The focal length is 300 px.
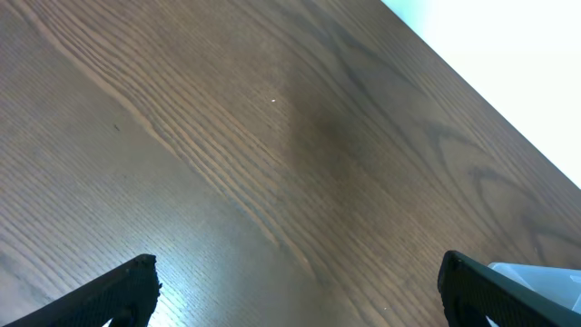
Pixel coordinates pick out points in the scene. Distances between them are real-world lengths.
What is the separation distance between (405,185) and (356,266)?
0.123 m

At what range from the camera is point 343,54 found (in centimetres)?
39.9

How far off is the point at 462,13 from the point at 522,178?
0.249 meters

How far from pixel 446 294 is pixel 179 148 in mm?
315

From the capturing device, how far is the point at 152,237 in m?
0.326

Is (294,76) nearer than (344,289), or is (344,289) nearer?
(344,289)

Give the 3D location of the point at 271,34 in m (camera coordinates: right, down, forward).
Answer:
(-0.027, -0.171, 0.386)

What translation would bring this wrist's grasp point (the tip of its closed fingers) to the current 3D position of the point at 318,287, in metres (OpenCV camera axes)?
(0.032, 0.113, 0.254)

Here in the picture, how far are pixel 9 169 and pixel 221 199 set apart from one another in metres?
0.225

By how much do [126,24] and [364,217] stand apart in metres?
0.377

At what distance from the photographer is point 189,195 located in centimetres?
33.9

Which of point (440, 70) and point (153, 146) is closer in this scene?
point (153, 146)

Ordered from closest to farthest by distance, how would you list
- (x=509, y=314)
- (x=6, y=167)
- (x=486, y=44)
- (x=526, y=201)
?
1. (x=509, y=314)
2. (x=6, y=167)
3. (x=486, y=44)
4. (x=526, y=201)

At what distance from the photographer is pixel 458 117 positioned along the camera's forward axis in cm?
41.7

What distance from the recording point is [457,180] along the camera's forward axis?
1.320 feet

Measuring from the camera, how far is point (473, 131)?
0.418 m

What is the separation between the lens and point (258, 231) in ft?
1.138

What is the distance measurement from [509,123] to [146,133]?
498 millimetres

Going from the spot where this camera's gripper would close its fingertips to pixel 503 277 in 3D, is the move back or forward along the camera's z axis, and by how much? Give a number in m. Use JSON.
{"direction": "back", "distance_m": 0.021}

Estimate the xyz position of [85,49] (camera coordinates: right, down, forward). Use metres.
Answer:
(-0.242, -0.135, 0.342)

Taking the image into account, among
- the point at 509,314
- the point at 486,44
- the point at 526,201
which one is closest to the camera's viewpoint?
the point at 509,314

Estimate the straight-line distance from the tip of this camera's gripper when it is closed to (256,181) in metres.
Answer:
0.263

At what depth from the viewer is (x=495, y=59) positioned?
37.0cm

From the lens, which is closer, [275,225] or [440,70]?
[275,225]

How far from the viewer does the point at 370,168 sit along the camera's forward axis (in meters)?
0.383

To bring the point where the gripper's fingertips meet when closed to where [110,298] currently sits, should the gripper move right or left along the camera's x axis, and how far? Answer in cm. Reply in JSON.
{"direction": "left", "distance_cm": 4.5}

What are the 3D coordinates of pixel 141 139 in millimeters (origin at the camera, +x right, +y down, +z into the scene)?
(-174, -28, 339)
